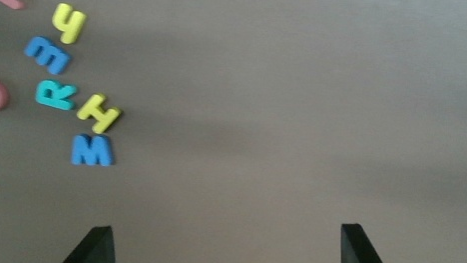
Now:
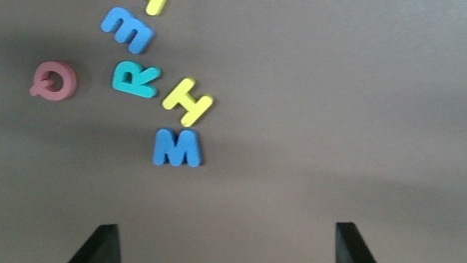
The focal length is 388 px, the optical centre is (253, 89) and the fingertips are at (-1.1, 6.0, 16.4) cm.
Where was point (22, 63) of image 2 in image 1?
out of view
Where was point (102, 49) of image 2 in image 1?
[26, 70]
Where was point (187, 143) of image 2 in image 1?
[100, 147]
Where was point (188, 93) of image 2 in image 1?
[98, 106]
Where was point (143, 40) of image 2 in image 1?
[60, 63]
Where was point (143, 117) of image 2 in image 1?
[62, 125]
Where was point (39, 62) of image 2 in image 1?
out of view
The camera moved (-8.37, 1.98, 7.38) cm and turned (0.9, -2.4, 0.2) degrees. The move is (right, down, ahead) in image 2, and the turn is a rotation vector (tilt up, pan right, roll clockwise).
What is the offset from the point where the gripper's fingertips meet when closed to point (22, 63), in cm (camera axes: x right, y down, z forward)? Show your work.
In image 1: out of view, so can't triangulate
Estimated depth ≈ 31.8 cm
Right of the camera ≈ -19.2 cm
Down from the camera ≈ -2.2 cm
Offset = (right, down, depth) - fingertips = (-19.2, -2.2, 31.8) - (-1.1, 6.0, 16.4) = (-18.1, -8.2, 15.4) cm
Between the fingers? no
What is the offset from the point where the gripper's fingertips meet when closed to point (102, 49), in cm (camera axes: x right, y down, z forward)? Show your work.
In image 1: (26, 70)
Lens distortion: small
Corrected for the turn = (26, 70) rotated by (-0.9, 2.4, -0.2) degrees = (47, 77)
Shift in x = 47 - 102 = -55 px
Pixels from centre = 47 - 253 = -206 px
Depth = (focal length * move right - pixels from centre * move ahead) / shift = (388 * (-8.37) - (-206) * 7.38) / (-55) = (-3247.56 - (-1520.28)) / (-55) = -1727.28 / (-55) = 31.4 cm
Right of the camera = (x - centre x) * depth / focal length = (102 - 253) * 31.4 / 388 = -12.2 cm
Down from the camera = (y - centre y) * depth / focal length = (49 - 89) * 31.4 / 388 = -3.2 cm
Offset = (right, down, depth) - fingertips = (-12.2, -3.2, 31.4) - (-1.1, 6.0, 16.4) = (-11.1, -9.2, 15.0) cm
Between the fingers? no
